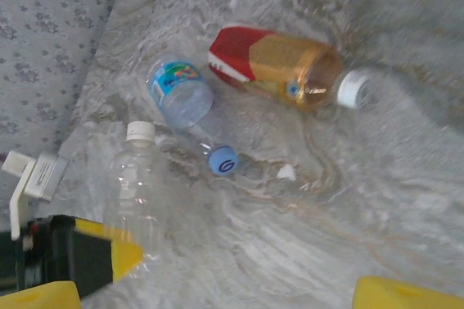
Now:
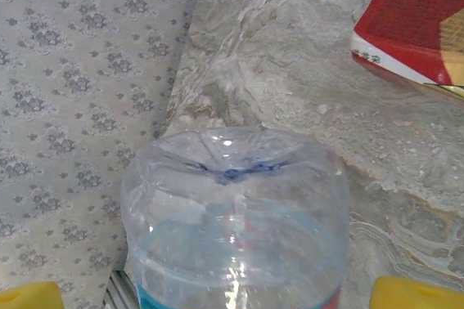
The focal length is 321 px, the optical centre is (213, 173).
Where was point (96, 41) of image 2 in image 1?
[5, 50]
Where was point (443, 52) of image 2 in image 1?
[250, 62]
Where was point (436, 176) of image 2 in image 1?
[258, 141]
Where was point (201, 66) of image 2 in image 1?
[105, 82]
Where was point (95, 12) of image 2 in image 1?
[6, 24]
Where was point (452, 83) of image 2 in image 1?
[255, 79]
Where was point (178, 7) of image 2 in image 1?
[86, 35]
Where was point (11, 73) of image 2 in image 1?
out of view
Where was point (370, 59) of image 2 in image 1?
[217, 68]
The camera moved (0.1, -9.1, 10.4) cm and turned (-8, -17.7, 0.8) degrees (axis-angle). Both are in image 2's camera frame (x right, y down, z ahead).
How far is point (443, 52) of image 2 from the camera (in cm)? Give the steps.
In image 1: (250, 62)
Lens distortion: small
With the camera's turn undone = (250, 62) rotated by (8, 17.7, -0.8) degrees = (362, -6)
Disparity in x = 362 - 443 = -81 px
Pixels from centre = 362 - 213 = 149 px
Depth = (focal length · move right - pixels from centre · move ahead) / disparity = (321 · 0.1 - 149 · 10.4) / (-81) = (32.1 - 1549.6) / (-81) = -1517.5 / (-81) = 18.7 cm
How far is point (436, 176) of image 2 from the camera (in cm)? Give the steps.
In image 1: (258, 141)
Lens distortion: small
With the camera's turn undone = (258, 141) rotated by (8, 17.7, -0.8) degrees = (369, 87)
Disparity in y = 87 - 176 = -89 px
Pixels from centre = 87 - 173 = -86 px
Depth = (focal length · move down - pixels from centre · move ahead) / disparity = (321 · (-9.1) - (-86) · 10.4) / (-89) = (-2921.1 - (-894.4)) / (-89) = -2026.7 / (-89) = 22.8 cm
